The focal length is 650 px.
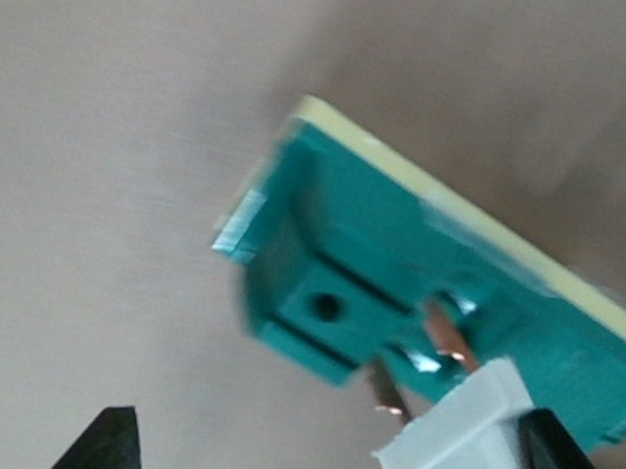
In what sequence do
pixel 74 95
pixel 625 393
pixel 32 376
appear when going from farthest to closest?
pixel 32 376
pixel 74 95
pixel 625 393

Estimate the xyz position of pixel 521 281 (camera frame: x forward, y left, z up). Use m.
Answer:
(0.159, -0.053, -0.012)

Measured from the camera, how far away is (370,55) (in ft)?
0.532

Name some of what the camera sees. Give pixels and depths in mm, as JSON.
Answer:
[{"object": "lever", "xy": [467, 458], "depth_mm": 144}, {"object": "switch", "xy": [402, 276], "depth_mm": 143}]

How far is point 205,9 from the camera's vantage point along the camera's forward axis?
6.50 inches

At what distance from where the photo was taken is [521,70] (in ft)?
0.512

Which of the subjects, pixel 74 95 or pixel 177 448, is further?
pixel 177 448

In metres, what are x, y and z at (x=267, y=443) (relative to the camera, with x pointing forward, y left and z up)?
(0.239, 0.016, -0.074)

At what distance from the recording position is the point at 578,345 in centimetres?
15.7

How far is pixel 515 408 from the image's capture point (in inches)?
5.45

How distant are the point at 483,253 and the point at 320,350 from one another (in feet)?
0.152

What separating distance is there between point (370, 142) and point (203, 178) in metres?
0.053

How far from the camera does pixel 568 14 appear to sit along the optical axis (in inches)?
5.79

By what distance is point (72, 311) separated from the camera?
226 mm

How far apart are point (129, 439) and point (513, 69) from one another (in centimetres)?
12.7

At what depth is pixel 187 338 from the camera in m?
0.221

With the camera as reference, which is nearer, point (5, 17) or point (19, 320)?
point (5, 17)

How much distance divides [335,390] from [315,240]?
0.094 m
